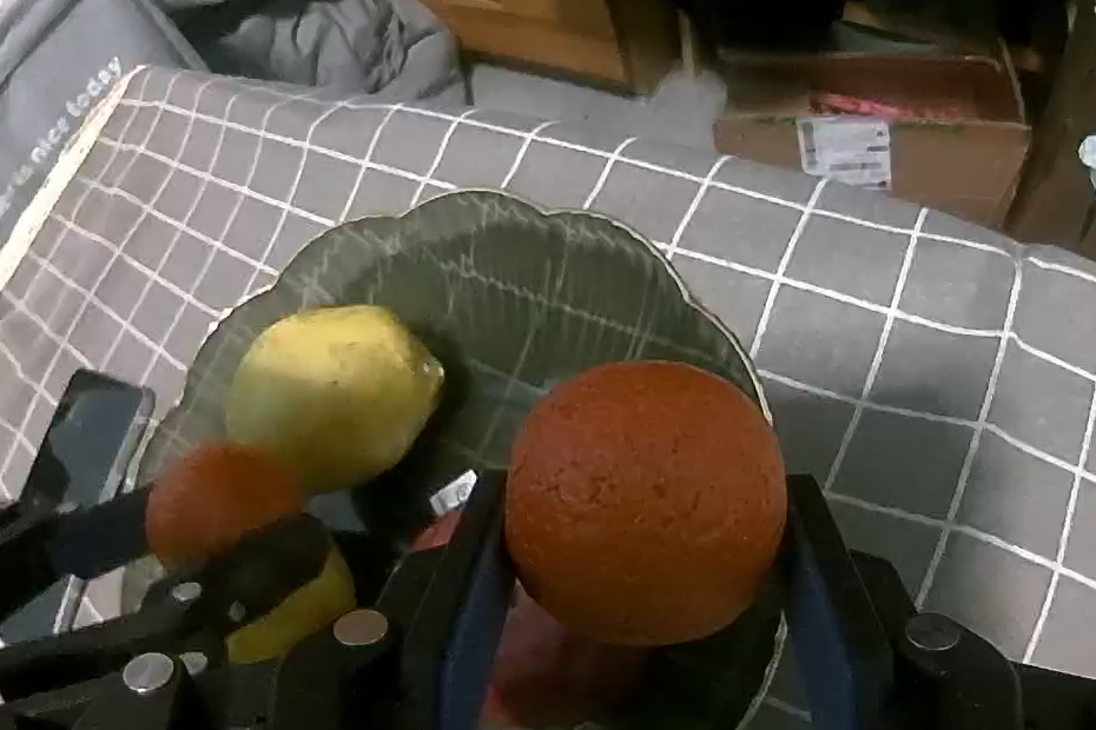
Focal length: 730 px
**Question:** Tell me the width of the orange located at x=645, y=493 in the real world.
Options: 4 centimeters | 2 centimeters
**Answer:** 4 centimeters

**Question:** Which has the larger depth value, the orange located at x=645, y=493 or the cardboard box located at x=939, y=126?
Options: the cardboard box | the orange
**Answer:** the cardboard box

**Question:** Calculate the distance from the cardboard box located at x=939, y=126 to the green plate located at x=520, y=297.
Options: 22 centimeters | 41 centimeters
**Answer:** 41 centimeters

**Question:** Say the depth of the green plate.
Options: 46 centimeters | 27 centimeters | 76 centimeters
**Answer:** 27 centimeters

